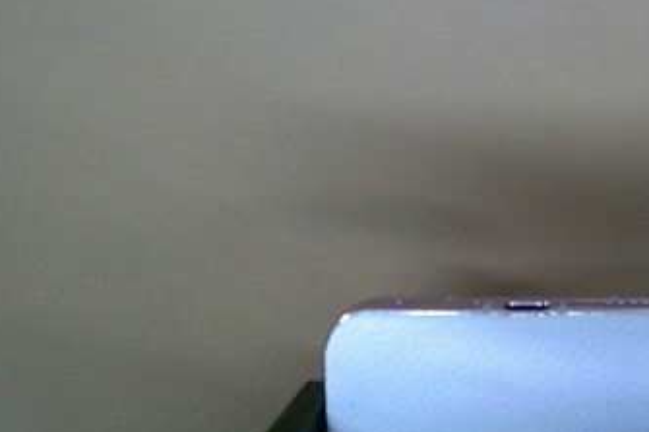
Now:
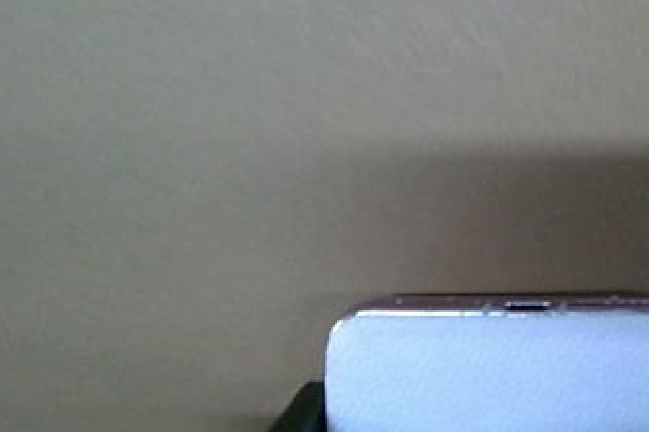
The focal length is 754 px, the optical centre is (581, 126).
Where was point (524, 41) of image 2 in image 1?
out of view
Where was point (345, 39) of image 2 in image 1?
out of view
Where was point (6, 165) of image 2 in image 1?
[569, 221]
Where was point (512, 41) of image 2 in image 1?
out of view
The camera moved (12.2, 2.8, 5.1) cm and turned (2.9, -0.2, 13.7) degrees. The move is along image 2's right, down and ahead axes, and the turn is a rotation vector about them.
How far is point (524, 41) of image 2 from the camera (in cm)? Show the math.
Match in image 1: out of view, so can't triangulate
Depth by eye ~ 15.1 cm
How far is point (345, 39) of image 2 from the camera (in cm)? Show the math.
Match in image 1: out of view, so can't triangulate
Depth by eye ~ 15.1 cm
